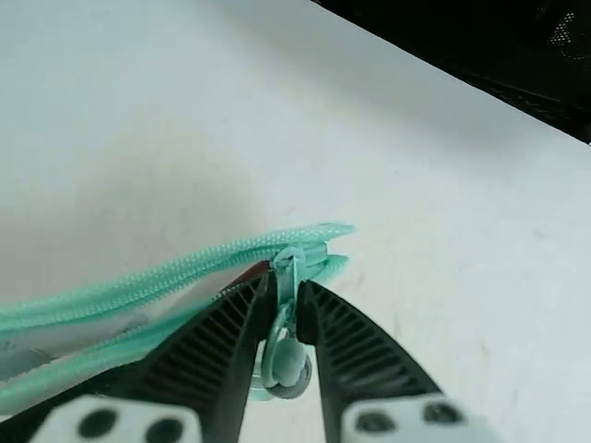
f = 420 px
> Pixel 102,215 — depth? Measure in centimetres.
Its depth is about 34.7 centimetres.
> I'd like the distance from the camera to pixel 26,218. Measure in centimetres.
Its depth is about 34.0 centimetres.
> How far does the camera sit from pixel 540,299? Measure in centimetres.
It's 35.1 centimetres away.
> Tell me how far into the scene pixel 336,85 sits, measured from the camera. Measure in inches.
16.2 inches or so.
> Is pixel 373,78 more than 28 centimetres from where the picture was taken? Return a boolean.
true
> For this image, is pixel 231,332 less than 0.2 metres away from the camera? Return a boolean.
true
